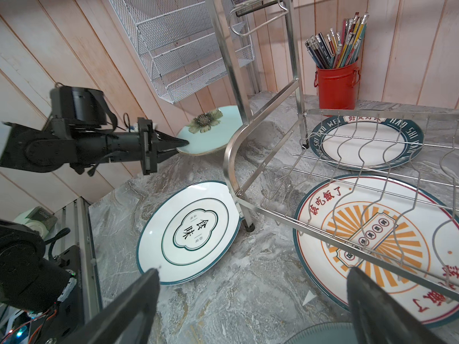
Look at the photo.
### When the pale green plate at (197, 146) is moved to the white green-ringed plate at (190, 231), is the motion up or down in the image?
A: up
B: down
B

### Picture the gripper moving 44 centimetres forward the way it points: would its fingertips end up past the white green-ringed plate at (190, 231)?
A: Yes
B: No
A

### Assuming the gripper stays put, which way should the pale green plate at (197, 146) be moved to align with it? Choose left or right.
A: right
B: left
A

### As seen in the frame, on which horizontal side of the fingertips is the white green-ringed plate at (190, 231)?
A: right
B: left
B

